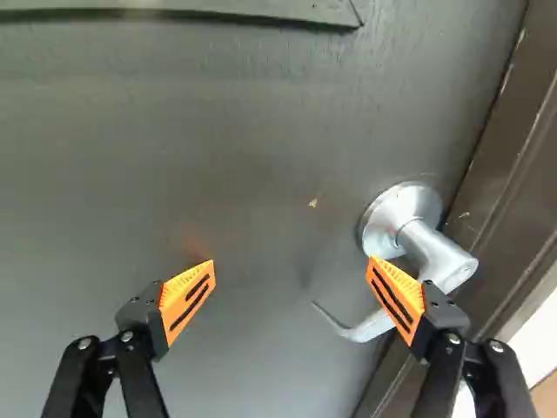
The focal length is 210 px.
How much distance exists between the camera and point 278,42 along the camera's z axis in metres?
0.116

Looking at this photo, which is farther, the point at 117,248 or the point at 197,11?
the point at 117,248

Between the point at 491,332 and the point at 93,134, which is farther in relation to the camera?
the point at 491,332

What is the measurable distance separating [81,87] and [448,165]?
270mm

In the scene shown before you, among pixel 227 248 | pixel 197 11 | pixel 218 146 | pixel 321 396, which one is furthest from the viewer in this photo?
pixel 321 396

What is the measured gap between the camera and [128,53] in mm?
102

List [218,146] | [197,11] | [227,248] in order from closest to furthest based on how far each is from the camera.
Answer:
[197,11]
[218,146]
[227,248]

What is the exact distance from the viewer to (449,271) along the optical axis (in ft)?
0.478

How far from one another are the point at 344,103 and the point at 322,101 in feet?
0.053

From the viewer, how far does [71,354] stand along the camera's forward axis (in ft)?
0.304

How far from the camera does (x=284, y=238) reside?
7.18 inches

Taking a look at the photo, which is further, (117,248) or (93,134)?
(117,248)

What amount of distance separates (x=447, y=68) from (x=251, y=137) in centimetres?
15.1

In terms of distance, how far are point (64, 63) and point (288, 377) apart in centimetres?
39.1

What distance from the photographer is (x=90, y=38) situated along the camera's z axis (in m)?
0.096

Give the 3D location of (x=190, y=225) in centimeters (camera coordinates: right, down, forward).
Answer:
(-7.1, 0.6, 15.4)

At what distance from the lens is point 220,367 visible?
0.812 ft

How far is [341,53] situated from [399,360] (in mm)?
405

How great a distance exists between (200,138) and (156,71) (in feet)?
0.125

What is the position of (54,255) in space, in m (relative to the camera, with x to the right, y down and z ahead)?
(-0.160, 0.026, 0.138)

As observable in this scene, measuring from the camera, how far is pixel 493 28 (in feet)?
0.459

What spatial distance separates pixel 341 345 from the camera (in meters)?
0.300

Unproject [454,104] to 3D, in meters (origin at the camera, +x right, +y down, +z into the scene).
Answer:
(0.133, -0.089, 0.162)
